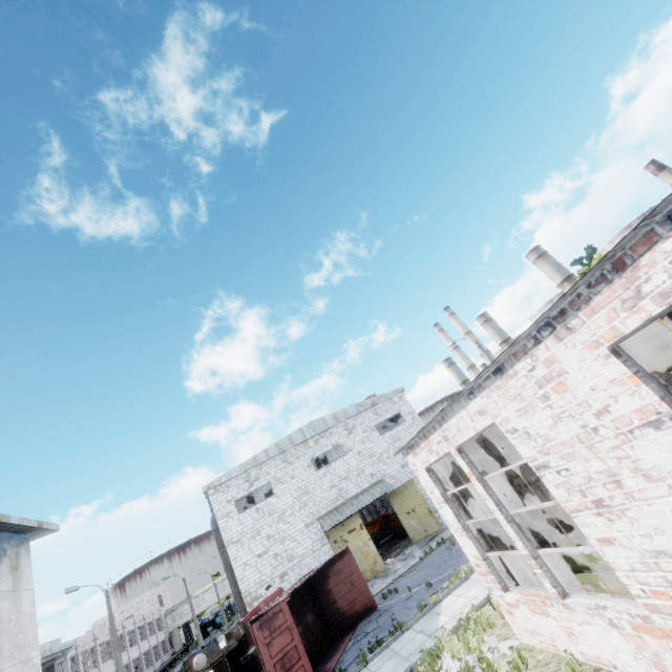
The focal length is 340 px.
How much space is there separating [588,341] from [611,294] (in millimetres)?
683

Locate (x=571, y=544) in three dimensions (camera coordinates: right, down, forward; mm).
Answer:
(5278, 4667, 7523)

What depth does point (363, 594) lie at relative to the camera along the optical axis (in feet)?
56.9

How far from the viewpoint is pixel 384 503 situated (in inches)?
1845

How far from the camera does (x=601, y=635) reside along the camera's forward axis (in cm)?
577

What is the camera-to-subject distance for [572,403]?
4750 millimetres

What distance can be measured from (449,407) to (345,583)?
1545 centimetres

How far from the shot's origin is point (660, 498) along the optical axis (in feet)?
13.6

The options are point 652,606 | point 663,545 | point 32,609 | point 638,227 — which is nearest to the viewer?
point 638,227

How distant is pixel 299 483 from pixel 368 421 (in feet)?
25.8

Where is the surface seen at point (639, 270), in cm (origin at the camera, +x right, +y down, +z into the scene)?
(322, -70, 356)

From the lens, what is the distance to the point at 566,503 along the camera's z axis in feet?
17.9

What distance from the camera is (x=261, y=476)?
26.4 meters

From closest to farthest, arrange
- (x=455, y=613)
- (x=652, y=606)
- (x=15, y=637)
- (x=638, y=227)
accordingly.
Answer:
(x=638, y=227) → (x=652, y=606) → (x=15, y=637) → (x=455, y=613)

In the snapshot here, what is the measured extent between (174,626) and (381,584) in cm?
6554

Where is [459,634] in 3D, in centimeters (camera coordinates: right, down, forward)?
(354, 858, 965)

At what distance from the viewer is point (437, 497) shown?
9164mm

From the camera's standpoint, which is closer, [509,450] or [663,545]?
[663,545]

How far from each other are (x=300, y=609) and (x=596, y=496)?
52.2 feet

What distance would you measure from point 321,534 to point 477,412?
22718 mm

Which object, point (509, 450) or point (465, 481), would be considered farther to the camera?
point (509, 450)

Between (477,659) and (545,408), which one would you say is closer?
(545,408)

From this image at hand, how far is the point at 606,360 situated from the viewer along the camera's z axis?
4.16m
